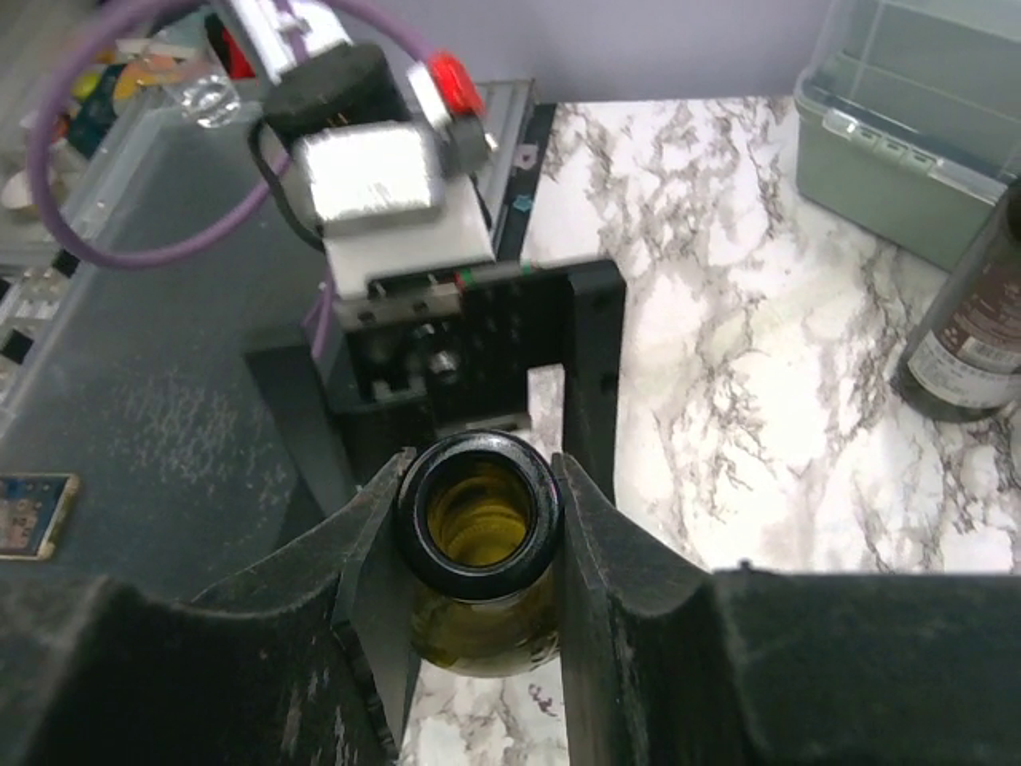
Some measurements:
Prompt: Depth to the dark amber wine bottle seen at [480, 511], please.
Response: 12.6 cm

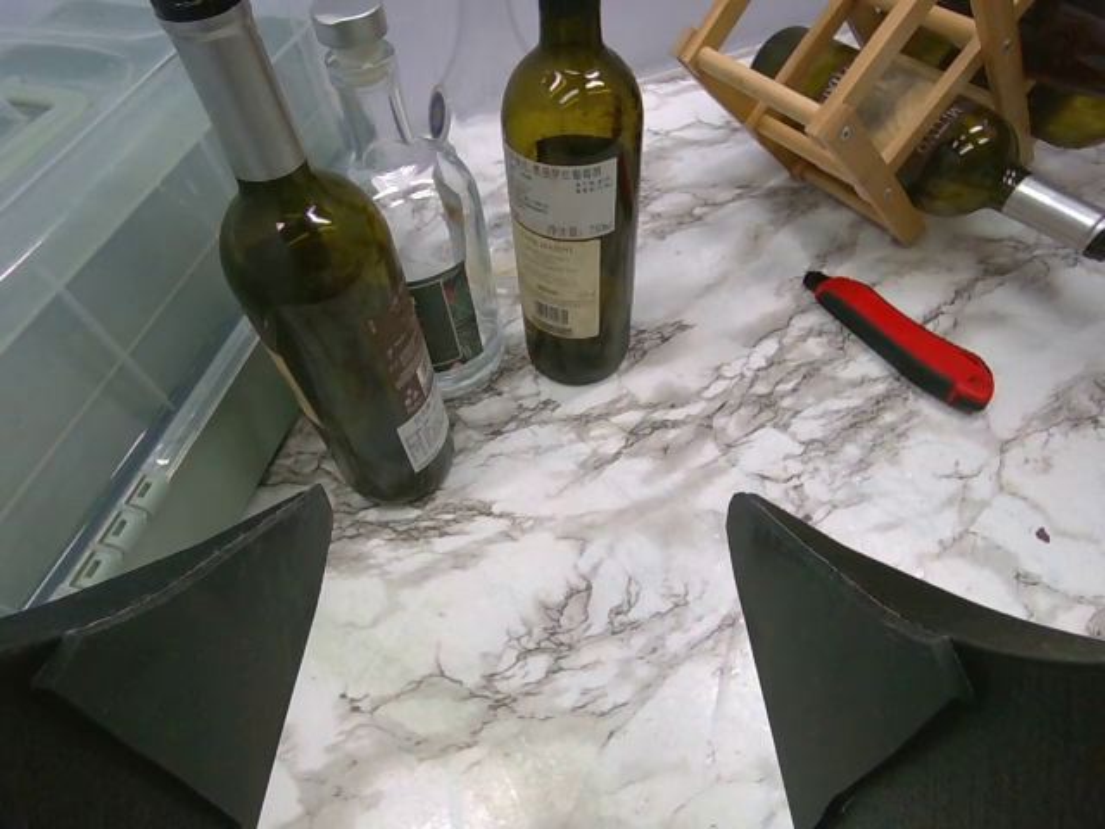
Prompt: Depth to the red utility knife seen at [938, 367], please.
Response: 44.7 cm

